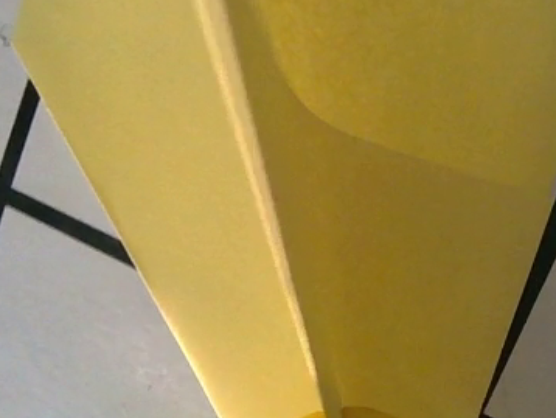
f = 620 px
| farther from viewpoint the spot at pixel (x=503, y=50) vs the spot at pixel (x=90, y=294) | the spot at pixel (x=90, y=294) |
| the folded yellow paper at (x=421, y=25) range from camera | 100 millimetres |
| point-to-point distance the spot at pixel (x=430, y=230)–the folded yellow paper at (x=421, y=25) | 34 millimetres |
| distance camera to the spot at pixel (x=430, y=230) | 101 millimetres |
| far object the spot at pixel (x=92, y=156) vs the spot at pixel (x=500, y=266) | the spot at pixel (x=92, y=156) |
